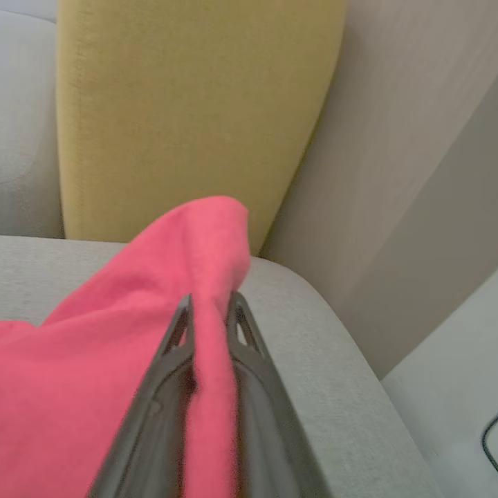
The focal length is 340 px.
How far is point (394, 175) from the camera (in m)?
0.345
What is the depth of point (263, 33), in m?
0.331
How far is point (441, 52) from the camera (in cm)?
29.4
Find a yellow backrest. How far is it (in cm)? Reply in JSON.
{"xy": [194, 104], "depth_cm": 36.1}
